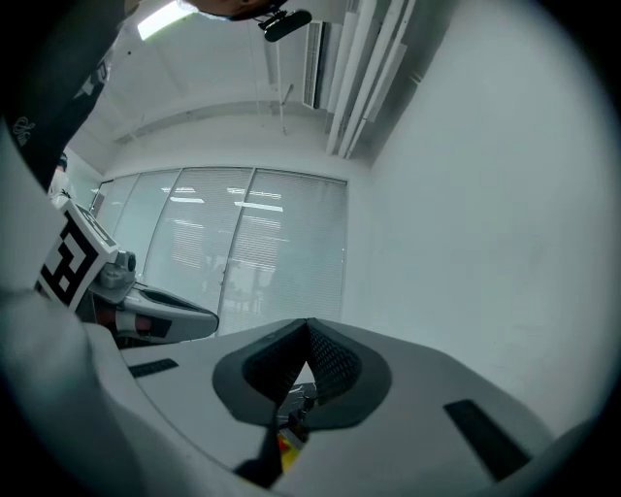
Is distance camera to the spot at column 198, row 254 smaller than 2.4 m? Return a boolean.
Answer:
True
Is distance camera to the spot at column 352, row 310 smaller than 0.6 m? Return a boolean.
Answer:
False
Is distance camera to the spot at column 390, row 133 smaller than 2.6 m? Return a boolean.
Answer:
True
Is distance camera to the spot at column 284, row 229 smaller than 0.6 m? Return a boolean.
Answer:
False
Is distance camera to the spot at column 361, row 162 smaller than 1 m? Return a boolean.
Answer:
False
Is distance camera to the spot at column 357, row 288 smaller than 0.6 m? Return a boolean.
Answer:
False
